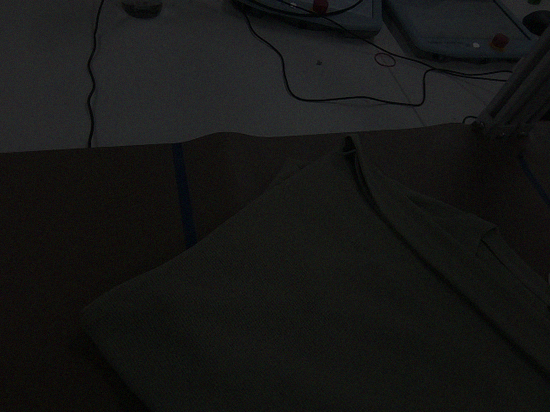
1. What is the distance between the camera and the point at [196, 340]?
29.6 centimetres
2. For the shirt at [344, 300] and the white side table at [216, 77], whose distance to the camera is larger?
The white side table
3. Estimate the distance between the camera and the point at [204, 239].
34.5 centimetres
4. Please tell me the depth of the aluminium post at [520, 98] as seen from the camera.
43.8 centimetres
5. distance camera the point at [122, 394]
26.9 centimetres
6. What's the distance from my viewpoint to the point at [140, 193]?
36.4 centimetres
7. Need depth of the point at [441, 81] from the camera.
74.2 centimetres
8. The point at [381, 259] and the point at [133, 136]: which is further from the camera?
The point at [133, 136]
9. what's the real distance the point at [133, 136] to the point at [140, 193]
20.6 centimetres
